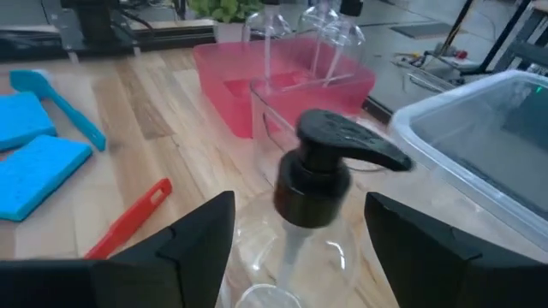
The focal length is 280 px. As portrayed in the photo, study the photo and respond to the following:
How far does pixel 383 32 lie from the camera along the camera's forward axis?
364.6 cm

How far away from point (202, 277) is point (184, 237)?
1.3 centimetres

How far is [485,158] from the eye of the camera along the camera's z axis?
0.34m

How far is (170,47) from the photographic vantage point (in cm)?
55.5

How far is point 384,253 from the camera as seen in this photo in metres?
0.09

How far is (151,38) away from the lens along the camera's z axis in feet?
1.76

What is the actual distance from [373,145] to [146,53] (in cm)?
55.8

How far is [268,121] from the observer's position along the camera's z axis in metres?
0.27

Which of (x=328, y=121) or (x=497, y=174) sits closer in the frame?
(x=328, y=121)

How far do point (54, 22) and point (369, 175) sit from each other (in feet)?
2.03

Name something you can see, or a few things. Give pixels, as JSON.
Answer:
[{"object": "clear pump bottle", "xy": [294, 231]}]

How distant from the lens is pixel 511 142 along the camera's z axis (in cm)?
31.6

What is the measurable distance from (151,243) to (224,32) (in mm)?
534

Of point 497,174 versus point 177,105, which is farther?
point 177,105

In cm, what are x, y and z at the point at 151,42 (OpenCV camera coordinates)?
(-23.7, -22.2, 53.1)

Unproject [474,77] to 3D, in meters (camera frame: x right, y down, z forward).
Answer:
(2.076, -0.837, 2.870)

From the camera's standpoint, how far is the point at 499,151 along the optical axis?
32.6cm

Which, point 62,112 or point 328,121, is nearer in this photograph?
point 328,121
